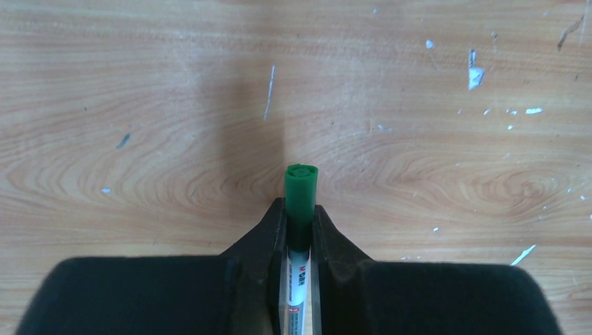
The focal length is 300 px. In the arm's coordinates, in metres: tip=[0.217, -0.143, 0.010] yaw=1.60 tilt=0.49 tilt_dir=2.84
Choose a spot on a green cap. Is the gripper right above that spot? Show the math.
Green cap: at (301, 183)
Going straight down, the gripper lands at: (299, 205)
Offset right in the picture: about -0.003 m
Offset up in the picture: about 0.026 m
Picture right, in the arm's axes = (cos(yaw), sin(yaw)) = (cos(1.60), sin(1.60)) = (-0.029, 1.000)
Picture up, in the arm's axes = (-sin(yaw), cos(yaw)) = (-1.000, -0.029)
Move = offset right * picture right + offset up * picture up = -0.003 * (-0.029, 1.000) + 0.026 * (-1.000, -0.029) = (-0.026, -0.004) m
Target = tip + move = (0.217, -0.143) + (-0.026, -0.004) = (0.191, -0.147) m
Length of the move = sqrt((-0.026)^2 + (-0.004)^2) = 0.026 m
Lined up (within 0.02 m)? 0.026 >= 0.02, so no
